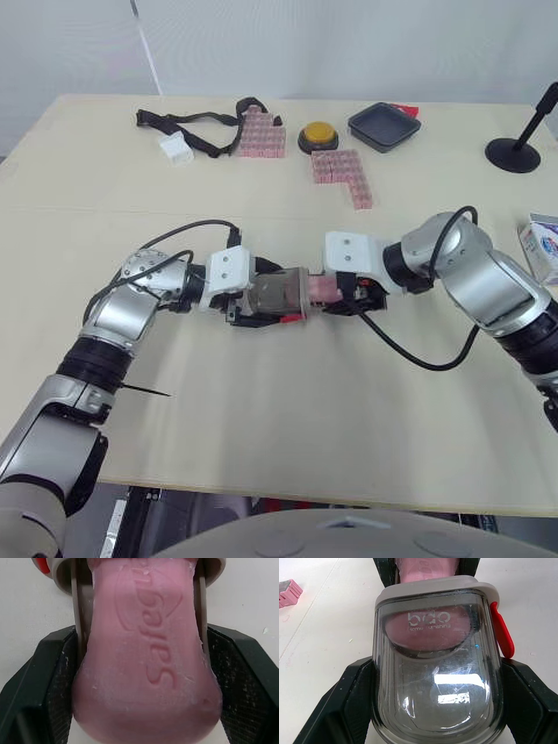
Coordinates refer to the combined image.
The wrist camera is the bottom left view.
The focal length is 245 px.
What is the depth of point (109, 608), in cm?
8.0
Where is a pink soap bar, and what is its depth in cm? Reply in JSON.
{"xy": [144, 671], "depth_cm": 7.1}
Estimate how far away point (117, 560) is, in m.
0.082
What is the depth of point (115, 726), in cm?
6.9
